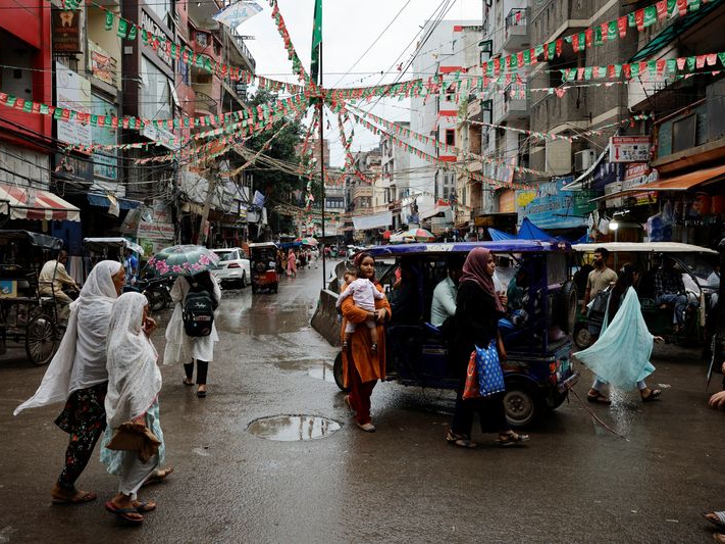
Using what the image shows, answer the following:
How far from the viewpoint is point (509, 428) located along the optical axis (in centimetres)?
587

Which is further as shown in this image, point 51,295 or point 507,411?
point 51,295

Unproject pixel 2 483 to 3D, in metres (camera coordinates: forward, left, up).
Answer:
(4.85, 2.90, -1.70)

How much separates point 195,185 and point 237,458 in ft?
87.6

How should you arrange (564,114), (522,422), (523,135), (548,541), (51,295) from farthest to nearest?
(523,135) → (564,114) → (51,295) → (522,422) → (548,541)

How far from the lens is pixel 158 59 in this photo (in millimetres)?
26507

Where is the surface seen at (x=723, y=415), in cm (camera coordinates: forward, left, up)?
(718, -430, -171)

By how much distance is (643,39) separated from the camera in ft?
64.5

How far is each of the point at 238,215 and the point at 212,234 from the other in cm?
292

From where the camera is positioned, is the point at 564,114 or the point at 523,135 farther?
the point at 523,135

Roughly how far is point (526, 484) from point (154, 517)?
113 inches

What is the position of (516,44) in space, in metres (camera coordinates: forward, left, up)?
(30.68, -7.83, 11.58)

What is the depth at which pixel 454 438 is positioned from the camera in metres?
5.82

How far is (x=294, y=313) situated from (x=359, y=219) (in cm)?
2826

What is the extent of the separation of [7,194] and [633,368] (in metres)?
13.7

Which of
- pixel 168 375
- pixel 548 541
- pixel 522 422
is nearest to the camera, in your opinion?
pixel 548 541

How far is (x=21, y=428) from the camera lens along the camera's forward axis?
6.36 m

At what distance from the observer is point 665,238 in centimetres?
1607

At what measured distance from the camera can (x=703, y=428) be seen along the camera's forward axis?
6647 mm

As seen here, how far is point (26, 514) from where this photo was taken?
4.25 meters

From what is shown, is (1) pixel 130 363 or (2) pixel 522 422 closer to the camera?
(1) pixel 130 363

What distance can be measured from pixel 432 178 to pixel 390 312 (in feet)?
183

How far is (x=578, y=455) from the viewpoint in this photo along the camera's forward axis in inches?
220
